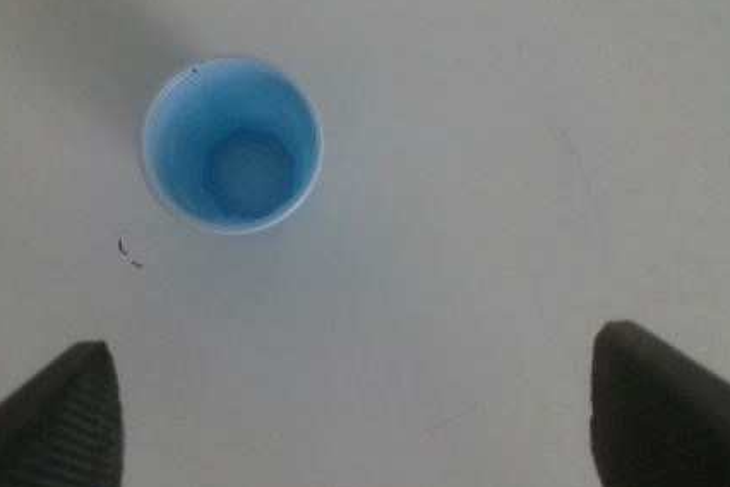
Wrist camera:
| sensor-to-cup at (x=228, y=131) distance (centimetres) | 38.1 |
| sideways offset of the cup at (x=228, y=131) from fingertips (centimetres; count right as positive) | -5.7 |
